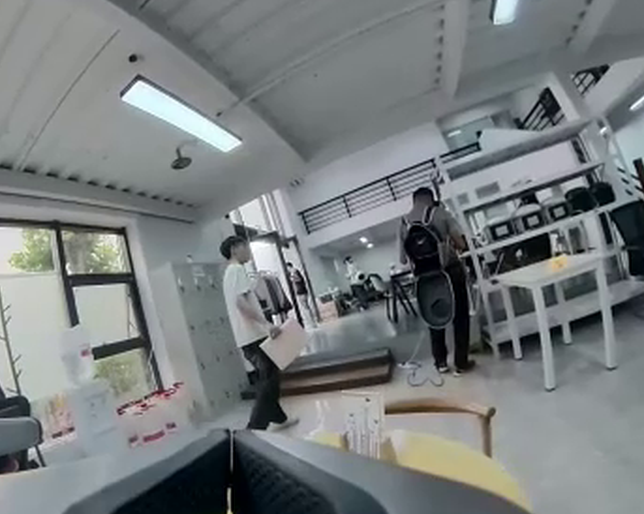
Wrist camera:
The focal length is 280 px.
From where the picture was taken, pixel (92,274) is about 248 cm away.
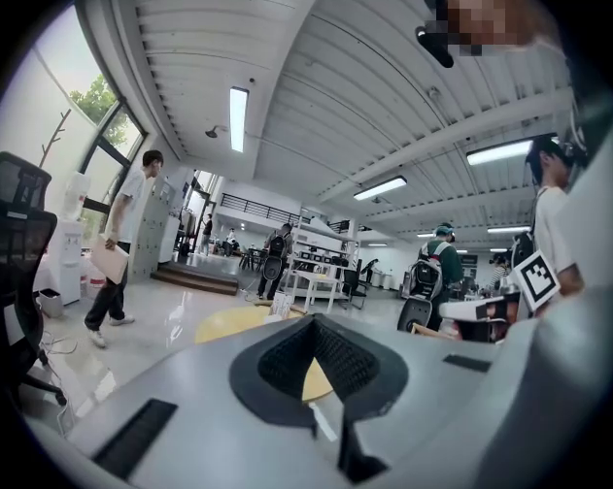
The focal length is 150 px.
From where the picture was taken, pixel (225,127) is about 194 cm away.
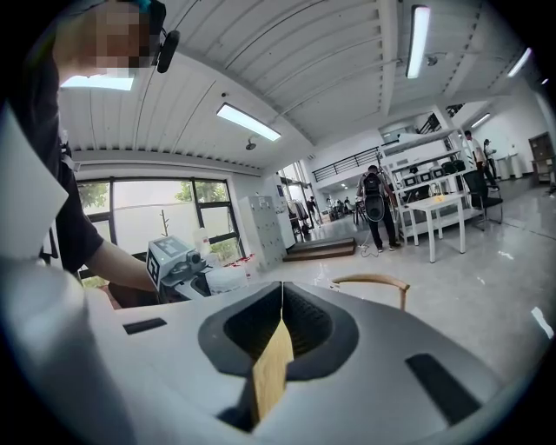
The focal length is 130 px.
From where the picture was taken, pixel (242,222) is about 316 cm away.
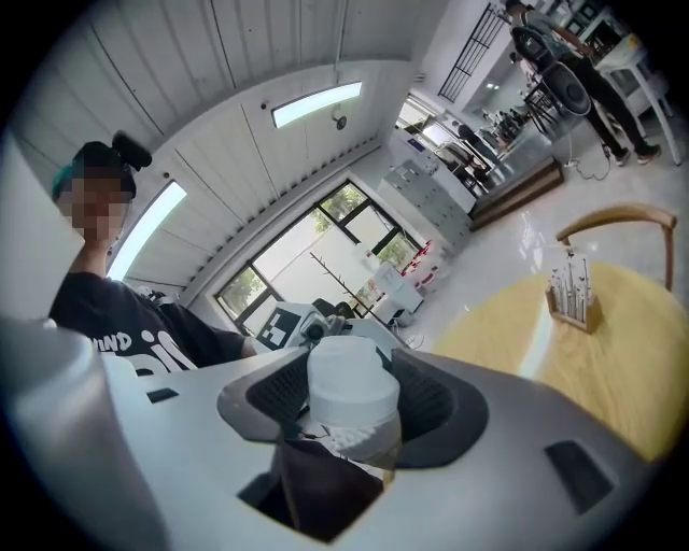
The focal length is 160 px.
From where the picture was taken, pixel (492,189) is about 244 cm away.
